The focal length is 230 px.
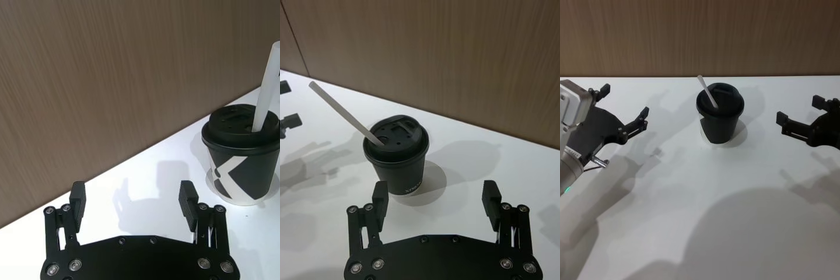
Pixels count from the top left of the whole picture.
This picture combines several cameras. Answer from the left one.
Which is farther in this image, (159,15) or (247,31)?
(247,31)

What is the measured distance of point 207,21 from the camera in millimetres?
452

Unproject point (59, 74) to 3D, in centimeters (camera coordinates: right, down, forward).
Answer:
(-11.5, -9.4, 32.2)

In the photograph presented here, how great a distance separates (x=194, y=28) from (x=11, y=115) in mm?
355

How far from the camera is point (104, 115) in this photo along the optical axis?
38.6 centimetres

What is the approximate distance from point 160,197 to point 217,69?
32.1 centimetres

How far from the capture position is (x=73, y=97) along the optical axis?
344mm

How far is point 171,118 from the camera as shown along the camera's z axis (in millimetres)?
479

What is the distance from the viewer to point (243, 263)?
0.763 feet

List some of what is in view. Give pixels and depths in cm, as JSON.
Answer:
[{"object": "cup", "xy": [245, 157], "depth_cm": 24.7}]

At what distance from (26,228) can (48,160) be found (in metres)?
0.110

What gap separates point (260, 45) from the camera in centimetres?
56.4

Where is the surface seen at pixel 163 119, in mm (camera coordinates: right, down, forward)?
(46, -40, 466)

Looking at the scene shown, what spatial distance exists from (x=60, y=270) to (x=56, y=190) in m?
0.310

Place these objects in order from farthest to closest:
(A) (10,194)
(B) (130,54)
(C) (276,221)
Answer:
(B) (130,54) → (A) (10,194) → (C) (276,221)

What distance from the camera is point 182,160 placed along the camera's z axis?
0.408 meters

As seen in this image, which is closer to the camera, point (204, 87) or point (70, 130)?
point (70, 130)

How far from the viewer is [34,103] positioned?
314 mm
